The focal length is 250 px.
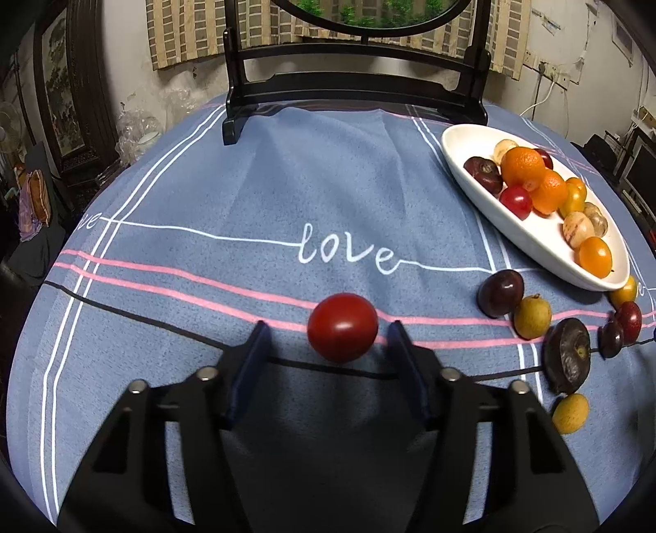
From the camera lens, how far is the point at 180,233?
157 millimetres

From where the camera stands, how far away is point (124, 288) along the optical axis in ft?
0.408

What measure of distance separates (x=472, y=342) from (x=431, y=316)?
29 mm

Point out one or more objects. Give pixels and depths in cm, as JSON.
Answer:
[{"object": "small red tomato", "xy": [342, 327], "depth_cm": 10.0}]

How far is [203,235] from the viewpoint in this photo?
157mm

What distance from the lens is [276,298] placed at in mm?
131

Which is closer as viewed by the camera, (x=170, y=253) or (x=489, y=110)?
(x=170, y=253)

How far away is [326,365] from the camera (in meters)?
0.112

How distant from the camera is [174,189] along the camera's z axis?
19.1 centimetres

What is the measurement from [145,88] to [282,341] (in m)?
1.333

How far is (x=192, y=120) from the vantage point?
29.1 cm

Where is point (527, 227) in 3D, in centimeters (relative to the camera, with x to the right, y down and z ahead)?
(12.8, -2.1, 12.3)

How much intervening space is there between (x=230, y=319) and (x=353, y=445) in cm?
8.5

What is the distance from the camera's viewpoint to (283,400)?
0.100m

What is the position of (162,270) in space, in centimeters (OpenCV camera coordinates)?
(-10.4, 0.7, 13.5)

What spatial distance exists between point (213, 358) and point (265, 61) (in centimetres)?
103.8

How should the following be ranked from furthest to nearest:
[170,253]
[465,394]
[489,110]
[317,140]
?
[489,110] → [317,140] → [170,253] → [465,394]

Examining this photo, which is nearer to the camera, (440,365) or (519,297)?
(440,365)
